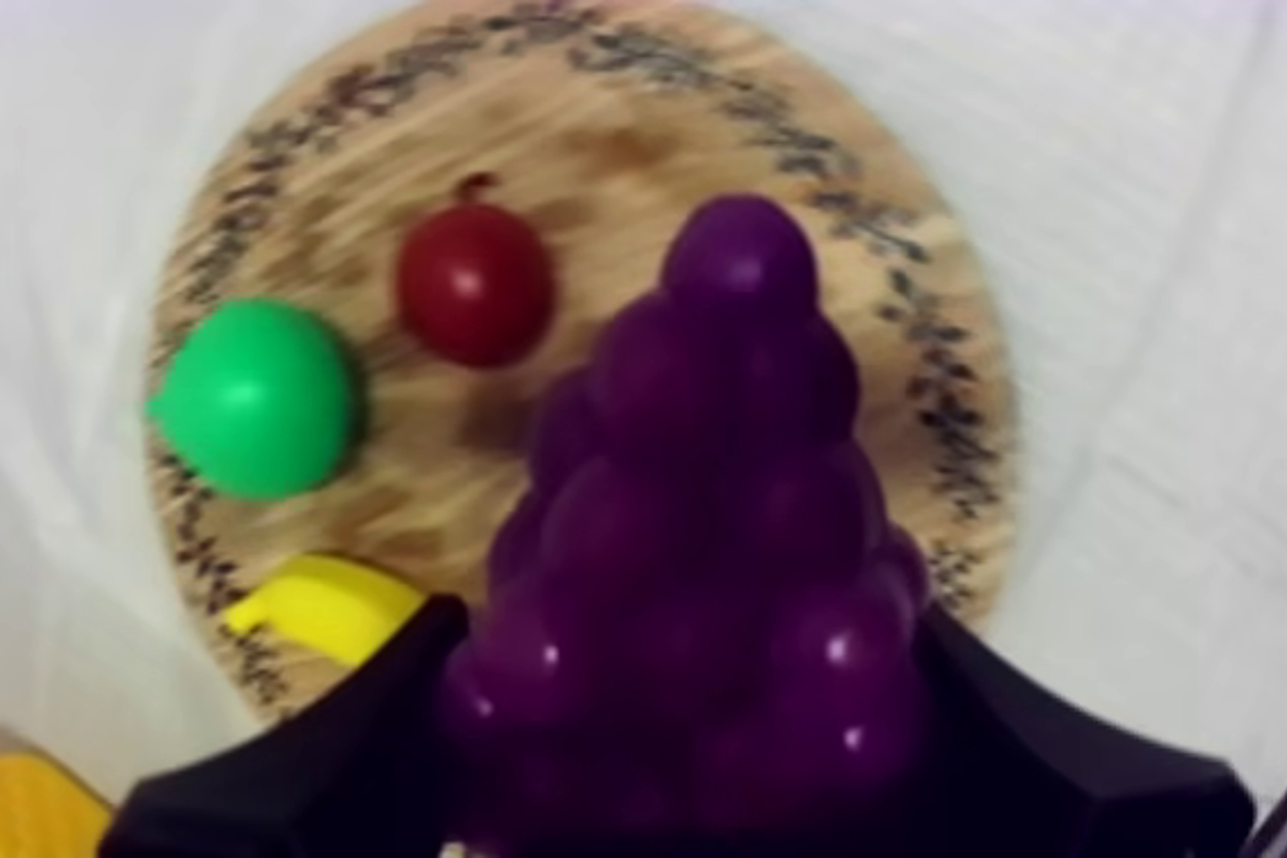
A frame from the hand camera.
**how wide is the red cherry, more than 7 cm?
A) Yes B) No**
B

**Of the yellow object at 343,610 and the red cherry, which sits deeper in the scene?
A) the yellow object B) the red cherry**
A

